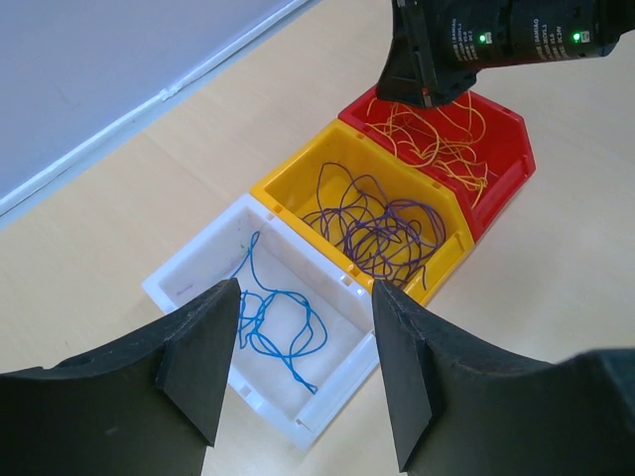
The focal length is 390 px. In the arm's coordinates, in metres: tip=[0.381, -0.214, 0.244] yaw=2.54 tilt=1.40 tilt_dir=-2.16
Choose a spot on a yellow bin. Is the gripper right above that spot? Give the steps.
Yellow bin: pixel (288, 192)
Where the gripper would land: (324, 374)
Gap right in the image ~ -0.033 m
Gap up in the image ~ 0.169 m
Image right, in the arm's axes = (cos(yaw), sin(yaw)) = (cos(2.54), sin(2.54)) = (-0.824, 0.566)
Image up, in the arm's axes = (-sin(yaw), cos(yaw)) = (-0.566, -0.824)
Move = gap right * image right + gap up * image up = -0.033 * (-0.824, 0.566) + 0.169 * (-0.566, -0.824) = (-0.068, -0.158) m
Goal = tip + move = (0.381, -0.214) + (-0.068, -0.158) = (0.313, -0.372) m
Length of the move = sqrt((-0.068)**2 + (-0.158)**2) = 0.172 m
Lined up (within 0.02 m)? 0.172 >= 0.02, so no
